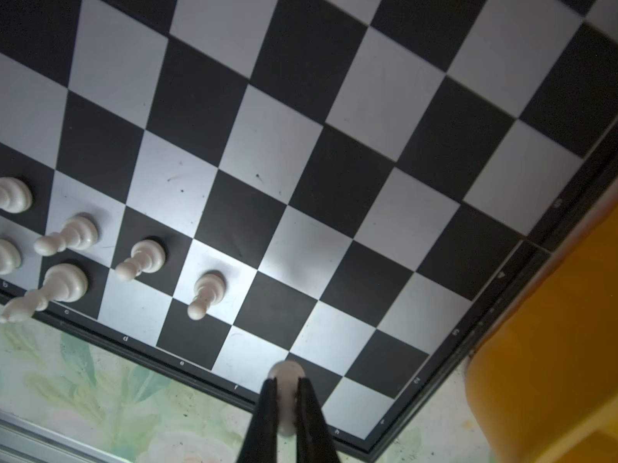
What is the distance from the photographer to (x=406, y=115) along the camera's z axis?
115 millimetres

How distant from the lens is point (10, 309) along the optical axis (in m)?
0.10

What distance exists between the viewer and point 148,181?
0.12 metres

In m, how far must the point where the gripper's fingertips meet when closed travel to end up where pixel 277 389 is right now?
0.006

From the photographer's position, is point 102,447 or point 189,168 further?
point 102,447

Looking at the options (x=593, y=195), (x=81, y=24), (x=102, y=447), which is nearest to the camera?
(x=81, y=24)

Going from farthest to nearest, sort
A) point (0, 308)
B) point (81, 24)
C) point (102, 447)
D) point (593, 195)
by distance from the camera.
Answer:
point (102, 447) > point (0, 308) > point (593, 195) > point (81, 24)

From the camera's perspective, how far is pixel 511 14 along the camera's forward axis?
108 millimetres

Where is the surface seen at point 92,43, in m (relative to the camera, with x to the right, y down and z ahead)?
(-0.089, -0.073, 0.103)

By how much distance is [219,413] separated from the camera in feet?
0.60

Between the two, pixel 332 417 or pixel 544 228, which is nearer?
pixel 544 228

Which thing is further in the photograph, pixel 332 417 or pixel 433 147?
pixel 332 417

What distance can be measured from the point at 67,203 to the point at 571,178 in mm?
234

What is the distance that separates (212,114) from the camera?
112 millimetres

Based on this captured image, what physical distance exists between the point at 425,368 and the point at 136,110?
19.2 centimetres

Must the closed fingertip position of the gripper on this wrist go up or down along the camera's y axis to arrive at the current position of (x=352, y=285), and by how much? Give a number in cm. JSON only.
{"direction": "up", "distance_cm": 2.9}

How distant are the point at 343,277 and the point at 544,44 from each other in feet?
0.38

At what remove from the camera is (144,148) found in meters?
0.11

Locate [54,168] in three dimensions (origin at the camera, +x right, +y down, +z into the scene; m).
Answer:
(-0.121, -0.028, 0.114)

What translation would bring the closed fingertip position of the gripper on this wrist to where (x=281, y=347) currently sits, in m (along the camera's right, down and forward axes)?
(-0.007, 0.007, 0.052)

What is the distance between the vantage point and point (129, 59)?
10.5 centimetres

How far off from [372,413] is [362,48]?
181 millimetres

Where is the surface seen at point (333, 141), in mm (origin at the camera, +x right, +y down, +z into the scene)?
(10, -36, 116)

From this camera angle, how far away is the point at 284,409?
0.270ft

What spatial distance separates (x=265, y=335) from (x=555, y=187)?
15.3 cm

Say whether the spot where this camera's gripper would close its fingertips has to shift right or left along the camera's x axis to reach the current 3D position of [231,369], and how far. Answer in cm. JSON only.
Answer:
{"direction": "left", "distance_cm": 3.7}

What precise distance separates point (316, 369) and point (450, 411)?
11.1 centimetres
